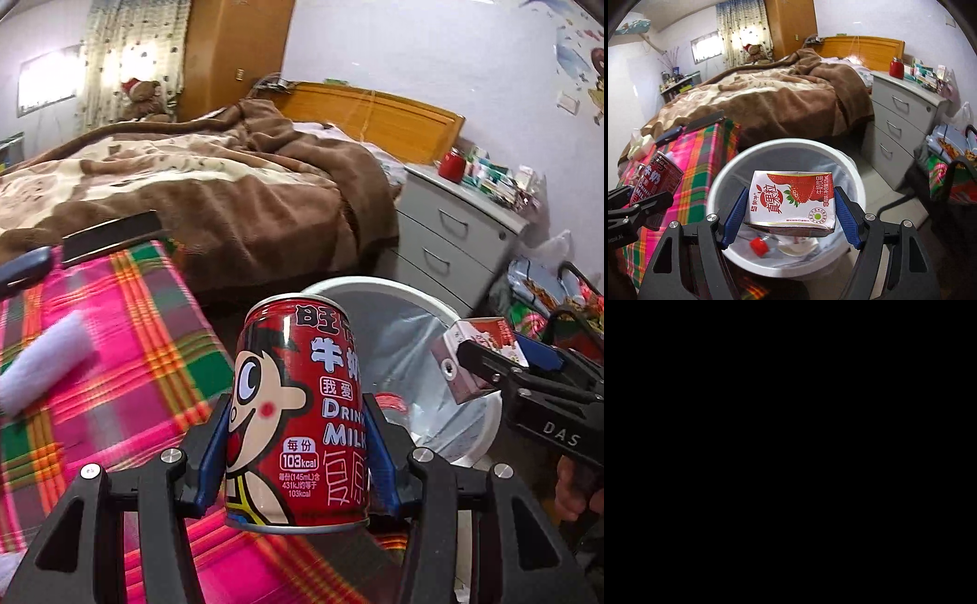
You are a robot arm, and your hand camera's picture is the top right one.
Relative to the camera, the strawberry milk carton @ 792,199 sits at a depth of 10 centimeters.
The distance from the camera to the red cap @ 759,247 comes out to 17 centimeters.
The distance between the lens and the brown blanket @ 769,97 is 63 centimeters.
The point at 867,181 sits 74 centimeters from the camera.
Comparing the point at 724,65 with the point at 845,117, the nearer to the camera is the point at 845,117.
